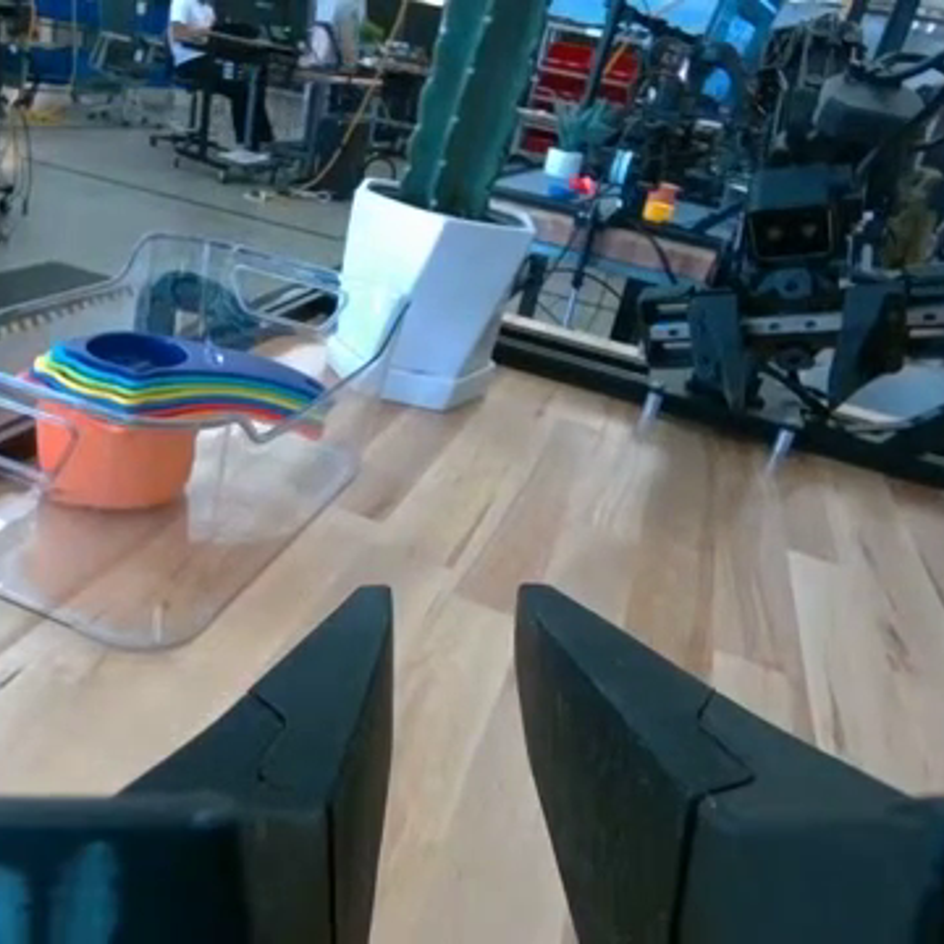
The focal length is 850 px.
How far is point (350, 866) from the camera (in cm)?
6.4
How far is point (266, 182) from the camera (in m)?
5.258
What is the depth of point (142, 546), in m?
0.408
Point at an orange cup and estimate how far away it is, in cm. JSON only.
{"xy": [127, 470], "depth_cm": 41.4}
